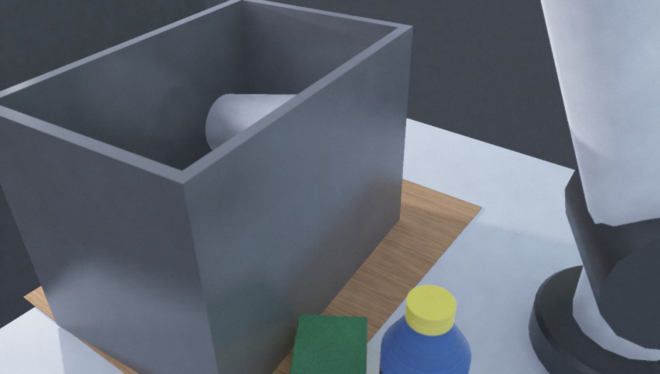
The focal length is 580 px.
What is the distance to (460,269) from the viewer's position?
579 mm

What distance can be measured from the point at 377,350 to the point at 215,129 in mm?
252

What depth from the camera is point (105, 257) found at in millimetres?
404

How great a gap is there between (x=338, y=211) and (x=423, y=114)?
2.216 m

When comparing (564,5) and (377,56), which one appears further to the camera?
(377,56)

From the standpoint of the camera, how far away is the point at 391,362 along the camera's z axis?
1.181ft

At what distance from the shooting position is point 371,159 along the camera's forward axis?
528 mm

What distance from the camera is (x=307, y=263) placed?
47.3cm

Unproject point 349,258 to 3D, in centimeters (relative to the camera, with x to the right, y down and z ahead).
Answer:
(1.8, 6.8, 54.9)

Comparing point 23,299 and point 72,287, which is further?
point 23,299

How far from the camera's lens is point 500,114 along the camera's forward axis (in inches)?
103.42

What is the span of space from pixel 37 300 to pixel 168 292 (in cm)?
24.3

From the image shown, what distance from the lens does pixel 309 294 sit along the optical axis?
0.494m

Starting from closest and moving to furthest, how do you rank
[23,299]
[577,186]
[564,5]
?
[564,5] → [577,186] → [23,299]

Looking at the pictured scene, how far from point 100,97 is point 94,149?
0.511 ft

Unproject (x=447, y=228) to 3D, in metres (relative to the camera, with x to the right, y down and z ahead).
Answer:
(0.129, 0.046, 0.631)

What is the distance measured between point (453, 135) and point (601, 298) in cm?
44.4

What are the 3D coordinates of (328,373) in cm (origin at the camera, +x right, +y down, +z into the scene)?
(-0.1, 13.9, 42.9)

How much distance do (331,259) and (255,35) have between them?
260 mm

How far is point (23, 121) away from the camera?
1.235 feet

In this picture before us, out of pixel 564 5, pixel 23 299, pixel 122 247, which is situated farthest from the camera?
pixel 23 299

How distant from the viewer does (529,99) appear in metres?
2.758

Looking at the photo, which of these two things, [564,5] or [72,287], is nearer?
[564,5]
